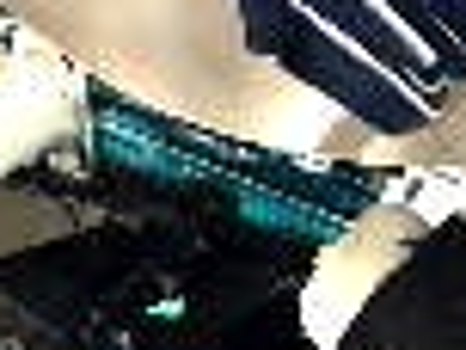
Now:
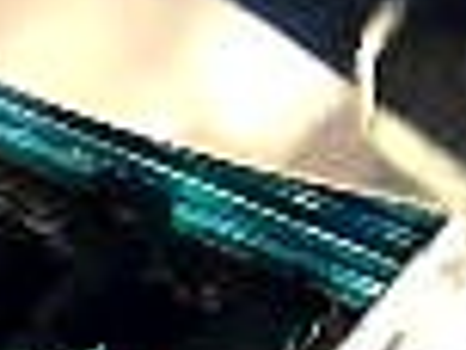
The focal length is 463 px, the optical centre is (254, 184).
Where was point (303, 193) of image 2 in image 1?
[315, 187]
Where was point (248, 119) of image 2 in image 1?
[285, 125]
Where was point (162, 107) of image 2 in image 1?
[252, 122]
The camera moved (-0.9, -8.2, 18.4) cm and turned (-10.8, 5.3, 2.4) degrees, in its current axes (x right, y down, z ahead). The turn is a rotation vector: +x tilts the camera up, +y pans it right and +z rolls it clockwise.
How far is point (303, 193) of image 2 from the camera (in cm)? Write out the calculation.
In image 1: (315, 187)
Lens distortion: small
Corrected for the turn = (315, 187) rotated by (10.8, -5.3, -2.4) degrees = (271, 97)
Shift in y = 97 - 193 = -96 px
Pixels from centre = 97 - 184 = -87 px
Depth = (focal length × move down - pixels from centre × move ahead) / shift = (463 × (-8.2) - (-87) × 18.4) / (-96) = (-3796.6 - (-1600.8)) / (-96) = -2195.8 / (-96) = 22.9 cm
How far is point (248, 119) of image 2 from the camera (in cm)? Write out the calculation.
In image 1: (285, 125)
Lens distortion: small
Corrected for the turn = (285, 125) rotated by (10.8, -5.3, -2.4) degrees = (238, 33)
Shift in y = 33 - 119 = -86 px
Pixels from centre = 33 - 184 = -151 px
Depth = (focal length × move down - pixels from centre × move ahead) / shift = (463 × (-8.2) - (-151) × 18.4) / (-86) = (-3796.6 - (-2778.4)) / (-86) = -1018.2 / (-86) = 11.8 cm
